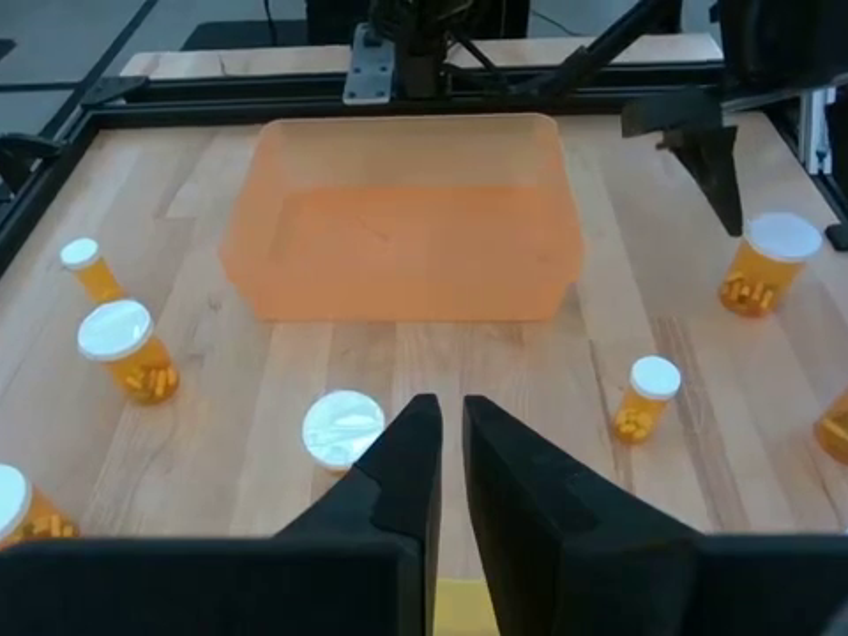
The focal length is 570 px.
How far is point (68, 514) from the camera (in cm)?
35.0
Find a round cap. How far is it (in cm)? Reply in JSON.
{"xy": [343, 426], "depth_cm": 30.4}
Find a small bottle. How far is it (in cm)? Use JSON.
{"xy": [656, 377], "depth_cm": 31.8}
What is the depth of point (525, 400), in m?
0.384
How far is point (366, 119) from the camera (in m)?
0.491
